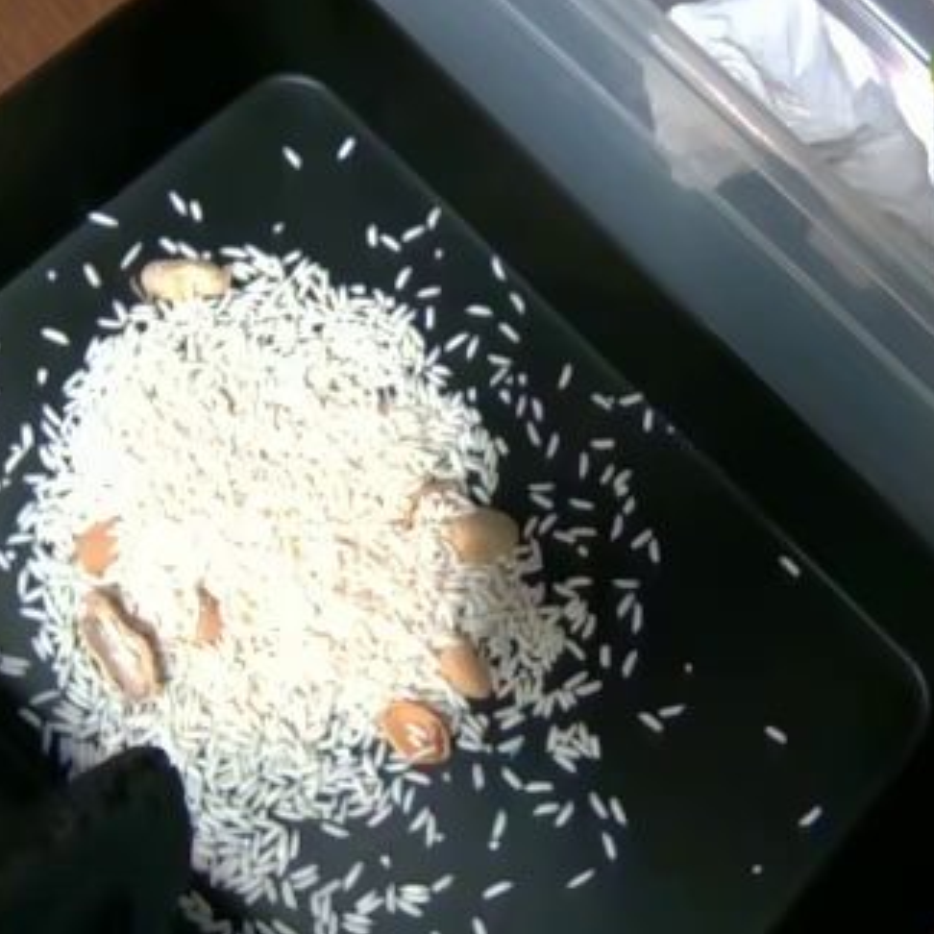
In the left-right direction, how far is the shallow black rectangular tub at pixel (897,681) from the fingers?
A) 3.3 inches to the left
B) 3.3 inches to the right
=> B)
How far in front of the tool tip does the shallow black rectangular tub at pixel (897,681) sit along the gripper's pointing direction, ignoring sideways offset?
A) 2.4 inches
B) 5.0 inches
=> B)
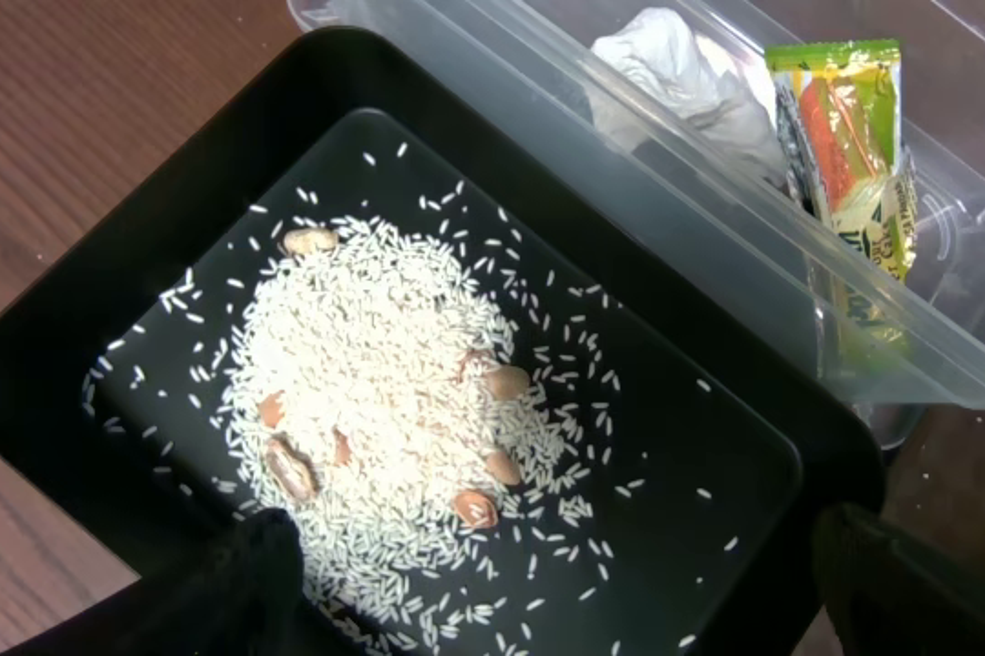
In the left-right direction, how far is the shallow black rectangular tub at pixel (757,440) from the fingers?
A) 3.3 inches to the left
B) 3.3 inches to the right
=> B)
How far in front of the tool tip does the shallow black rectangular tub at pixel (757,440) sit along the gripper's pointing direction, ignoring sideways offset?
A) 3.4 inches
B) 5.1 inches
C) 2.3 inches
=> B)
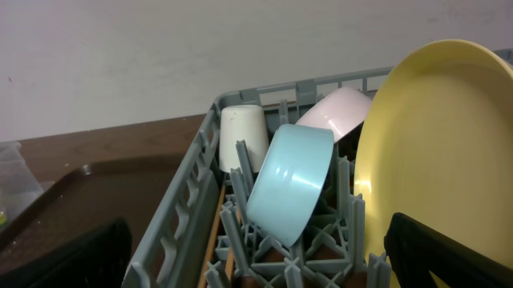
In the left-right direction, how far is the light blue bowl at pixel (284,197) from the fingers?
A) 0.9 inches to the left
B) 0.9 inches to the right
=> B)
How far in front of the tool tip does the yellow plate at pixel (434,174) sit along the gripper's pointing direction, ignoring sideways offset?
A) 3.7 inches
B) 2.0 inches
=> A)
